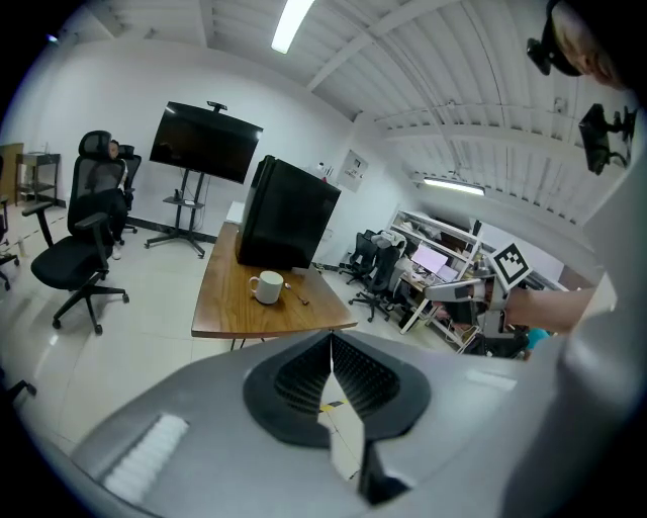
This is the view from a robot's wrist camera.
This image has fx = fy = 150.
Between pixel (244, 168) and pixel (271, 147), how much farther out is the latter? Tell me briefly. Depth-wise, pixel (271, 147) exceeds pixel (244, 168) by 0.24m.
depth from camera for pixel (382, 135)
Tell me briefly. Looking through the camera, pixel (382, 135) is about 2.28m away.
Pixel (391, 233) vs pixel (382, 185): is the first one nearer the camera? Yes
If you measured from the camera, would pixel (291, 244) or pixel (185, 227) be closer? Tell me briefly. Looking at pixel (291, 244) and pixel (185, 227), what sits nearer the lens is pixel (291, 244).
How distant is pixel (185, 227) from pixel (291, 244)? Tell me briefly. The vector from pixel (291, 244) to pixel (185, 227) has a length of 2.06m.
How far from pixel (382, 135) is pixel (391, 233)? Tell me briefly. Pixel (391, 233) and pixel (382, 135) are 2.05m apart.
